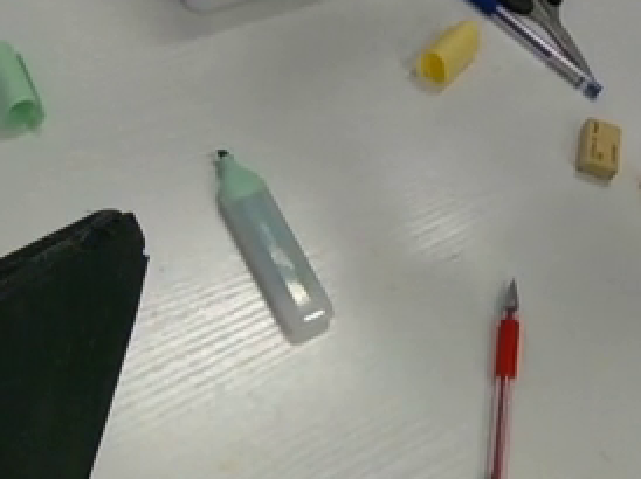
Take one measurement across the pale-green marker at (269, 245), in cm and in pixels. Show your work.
Physical span ~ 10.6 cm
Endpoints: (219, 150), (316, 334)
Span in pixels = sqrt((316 - 219)**2 + (334 - 150)**2) = 208 px
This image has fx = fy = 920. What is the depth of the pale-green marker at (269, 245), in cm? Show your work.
Depth = focal length * physical span / span in pixels = 920 * 10.6 / 208 = 46.9 cm
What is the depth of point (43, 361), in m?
0.12
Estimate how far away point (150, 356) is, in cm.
40.7
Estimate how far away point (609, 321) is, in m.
0.49
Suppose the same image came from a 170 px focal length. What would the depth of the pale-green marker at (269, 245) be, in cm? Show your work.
Depth = focal length * physical span / span in pixels = 170 * 10.6 / 208 = 8.7 cm
